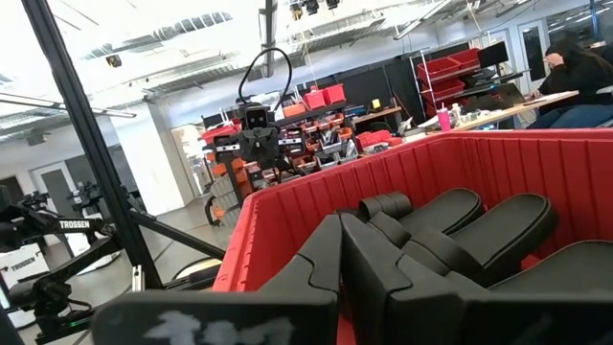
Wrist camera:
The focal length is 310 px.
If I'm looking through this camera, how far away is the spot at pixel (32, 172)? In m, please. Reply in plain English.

That's 4.75 m.

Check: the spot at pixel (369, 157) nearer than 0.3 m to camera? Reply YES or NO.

NO

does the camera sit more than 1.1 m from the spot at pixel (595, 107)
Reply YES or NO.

YES

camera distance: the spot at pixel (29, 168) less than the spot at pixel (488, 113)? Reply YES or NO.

NO

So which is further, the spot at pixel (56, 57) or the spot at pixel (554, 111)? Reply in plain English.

My answer is the spot at pixel (554, 111).

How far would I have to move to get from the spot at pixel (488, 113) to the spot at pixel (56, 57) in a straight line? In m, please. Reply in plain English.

Just about 2.74 m.

